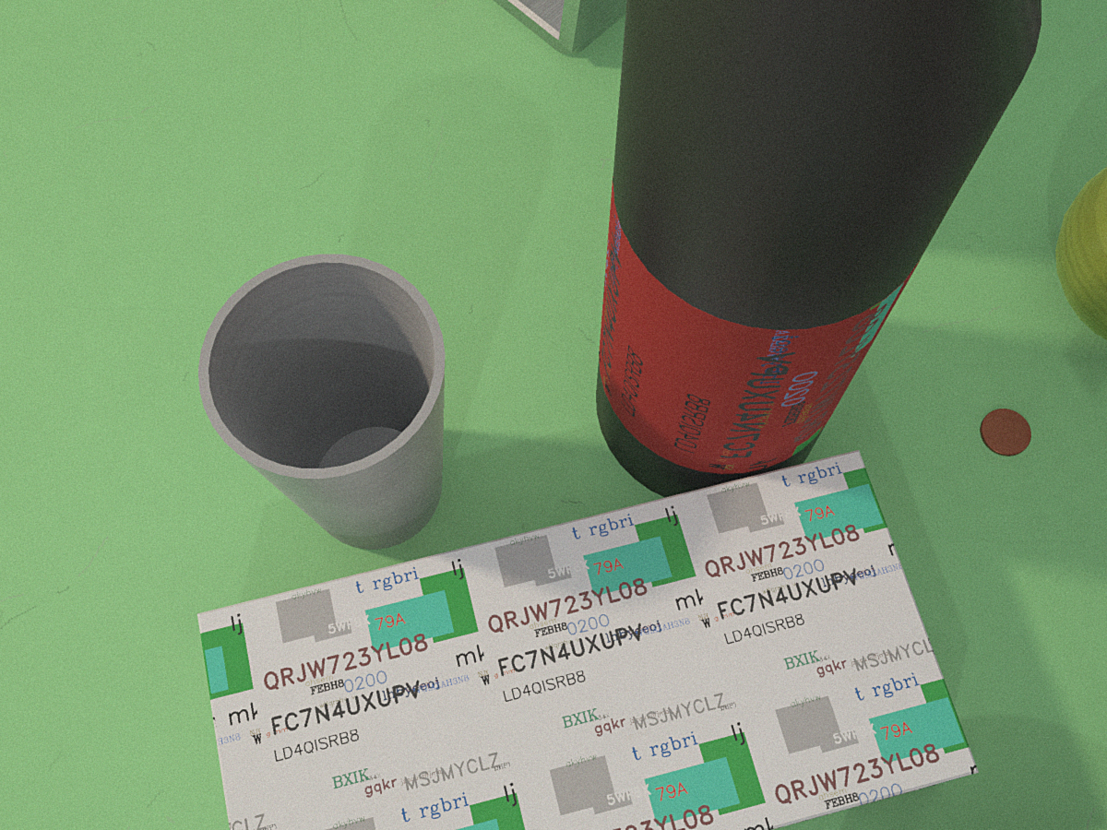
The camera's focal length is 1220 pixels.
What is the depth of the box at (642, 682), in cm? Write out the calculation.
Real size ≈ 23.0 cm
Edges: (223, 786), (919, 614)
Size in the image = sqrt((919 - 223)^2 + (786 - 614)^2) = 717 px
Depth = focal length * real size / size in the image = 1220 * 23.0 / 717 = 39.1 cm
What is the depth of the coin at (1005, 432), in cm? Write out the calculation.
Real size ≈ 1.9 cm
Edges: (987, 414), (1023, 450)
Size in the image = sqrt((1023 - 987)^2 + (450 - 414)^2) = 51 px
Depth = focal length * real size / size in the image = 1220 * 1.9 / 51 = 45.5 cm
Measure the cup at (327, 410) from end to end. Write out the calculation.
Real size ≈ 7.0 cm
Edges: (267, 480), (425, 299)
Size in the image = sqrt((425 - 267)^2 + (480 - 299)^2) = 240 px
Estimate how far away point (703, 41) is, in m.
0.241
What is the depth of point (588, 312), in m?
0.491
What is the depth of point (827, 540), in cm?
41.0
